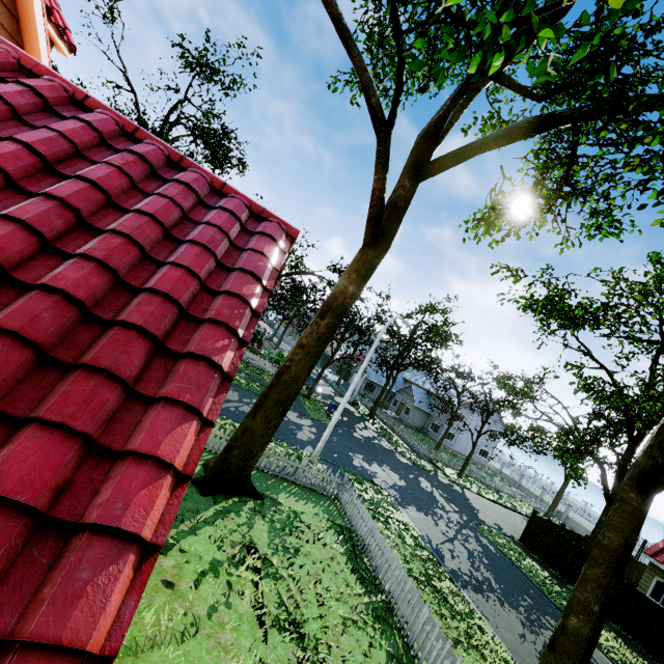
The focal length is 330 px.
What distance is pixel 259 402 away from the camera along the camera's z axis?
1036 centimetres

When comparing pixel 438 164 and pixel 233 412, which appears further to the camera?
pixel 233 412

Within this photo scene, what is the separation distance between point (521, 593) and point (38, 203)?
20365mm

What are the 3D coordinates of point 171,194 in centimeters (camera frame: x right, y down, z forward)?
(-176, -151, 364)

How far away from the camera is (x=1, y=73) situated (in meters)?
3.39

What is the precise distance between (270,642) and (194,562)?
7.00 feet

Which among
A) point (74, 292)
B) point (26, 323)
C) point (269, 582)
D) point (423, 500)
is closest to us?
point (26, 323)

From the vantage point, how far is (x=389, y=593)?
964cm

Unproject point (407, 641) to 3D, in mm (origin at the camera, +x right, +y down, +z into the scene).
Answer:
(1837, 7565, 8109)

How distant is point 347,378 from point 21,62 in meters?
60.4

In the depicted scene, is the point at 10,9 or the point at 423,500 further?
the point at 423,500

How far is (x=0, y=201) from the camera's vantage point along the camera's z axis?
263 centimetres

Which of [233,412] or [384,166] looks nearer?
[384,166]

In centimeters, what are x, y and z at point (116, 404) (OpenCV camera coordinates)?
(-147, 49, 226)

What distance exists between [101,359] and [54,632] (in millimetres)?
1454

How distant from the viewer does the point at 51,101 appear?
3.50 meters

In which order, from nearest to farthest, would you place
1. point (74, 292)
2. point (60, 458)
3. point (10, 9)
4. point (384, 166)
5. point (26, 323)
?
1. point (60, 458)
2. point (26, 323)
3. point (74, 292)
4. point (10, 9)
5. point (384, 166)

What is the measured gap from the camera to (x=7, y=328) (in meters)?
2.09

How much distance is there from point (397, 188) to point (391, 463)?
65.2 feet

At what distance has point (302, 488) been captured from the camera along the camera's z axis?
13.1 meters

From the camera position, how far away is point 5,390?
1972 millimetres

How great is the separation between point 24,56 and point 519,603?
809 inches

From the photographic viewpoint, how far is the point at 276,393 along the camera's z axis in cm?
1026
